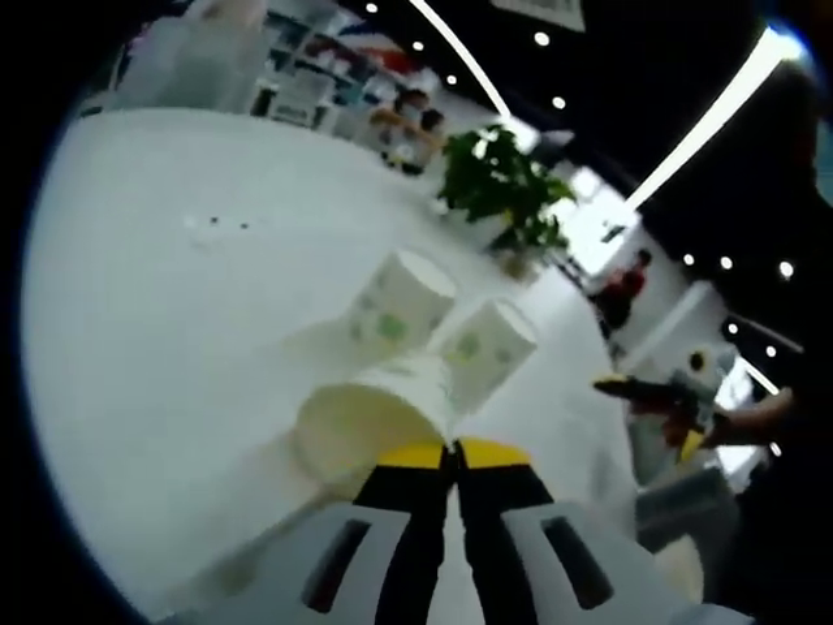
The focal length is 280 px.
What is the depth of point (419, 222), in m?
0.562
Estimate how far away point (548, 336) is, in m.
0.542
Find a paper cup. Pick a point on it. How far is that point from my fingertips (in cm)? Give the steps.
Where the fingertips would meet: pixel (440, 427), depth ≈ 12.4 cm
Paper cup: pixel (496, 339), depth ≈ 19.9 cm
Ahead = object depth - fingertip depth = 19.9 - 12.4 = 7.5 cm
Right of the fingertips ≈ 4.0 cm
Down from the fingertips ≈ -3.7 cm
Straight-line distance = √(ahead² + right² + down²) = √(7.5² + 4.0² + (-3.7)²) = 9.3 cm
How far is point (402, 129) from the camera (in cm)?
118.7
